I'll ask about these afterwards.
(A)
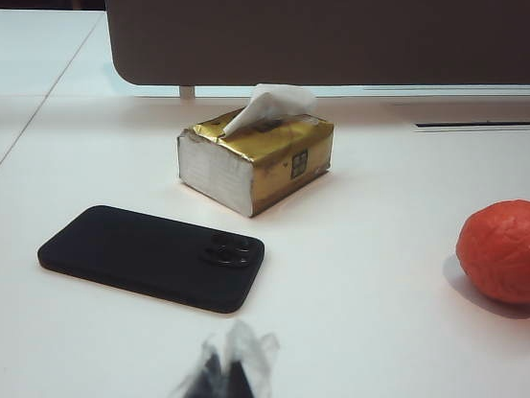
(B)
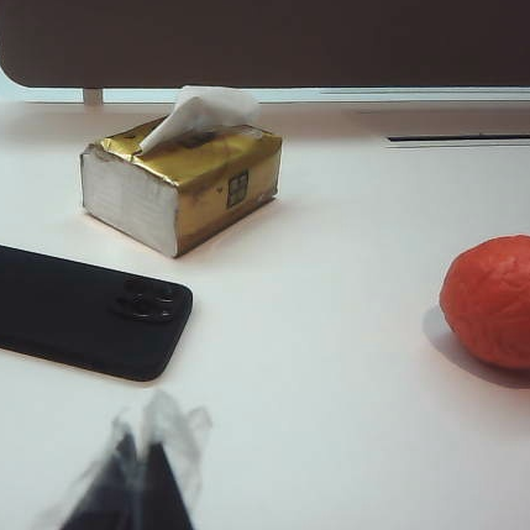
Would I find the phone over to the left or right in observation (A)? left
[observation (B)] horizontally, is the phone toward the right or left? left
